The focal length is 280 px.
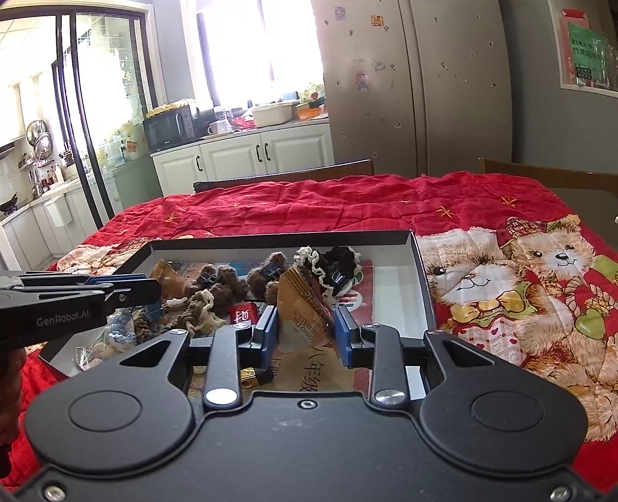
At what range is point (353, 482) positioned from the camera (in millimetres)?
34

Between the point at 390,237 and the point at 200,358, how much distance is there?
0.745 feet

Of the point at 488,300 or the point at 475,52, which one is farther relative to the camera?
the point at 475,52

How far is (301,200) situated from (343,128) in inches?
35.83

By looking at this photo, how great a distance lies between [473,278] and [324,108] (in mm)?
1666

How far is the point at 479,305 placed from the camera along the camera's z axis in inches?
8.30

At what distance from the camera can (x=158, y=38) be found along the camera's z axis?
1731mm

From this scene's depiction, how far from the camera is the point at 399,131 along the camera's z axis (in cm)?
120.2

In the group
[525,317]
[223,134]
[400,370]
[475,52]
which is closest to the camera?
[400,370]

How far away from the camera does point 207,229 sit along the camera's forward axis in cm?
44.8

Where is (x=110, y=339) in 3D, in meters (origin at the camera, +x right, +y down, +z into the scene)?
(-0.183, 0.090, 0.212)

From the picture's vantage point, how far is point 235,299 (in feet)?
0.82

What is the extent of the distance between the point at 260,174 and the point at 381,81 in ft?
3.23

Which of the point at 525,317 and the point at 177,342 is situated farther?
the point at 525,317

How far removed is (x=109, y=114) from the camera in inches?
61.76

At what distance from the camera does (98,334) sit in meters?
0.23

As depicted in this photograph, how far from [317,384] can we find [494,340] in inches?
5.35

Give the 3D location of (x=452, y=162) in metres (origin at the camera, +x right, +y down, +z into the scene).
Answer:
(0.687, -0.382, 1.204)

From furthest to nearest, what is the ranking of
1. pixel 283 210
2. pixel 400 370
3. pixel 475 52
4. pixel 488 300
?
pixel 475 52 > pixel 283 210 > pixel 488 300 > pixel 400 370

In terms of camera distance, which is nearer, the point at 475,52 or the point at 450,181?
the point at 450,181

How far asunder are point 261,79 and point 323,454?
2.33m

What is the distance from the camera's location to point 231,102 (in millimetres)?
2036

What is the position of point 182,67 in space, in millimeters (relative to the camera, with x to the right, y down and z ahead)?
(-1008, -1428, 1865)
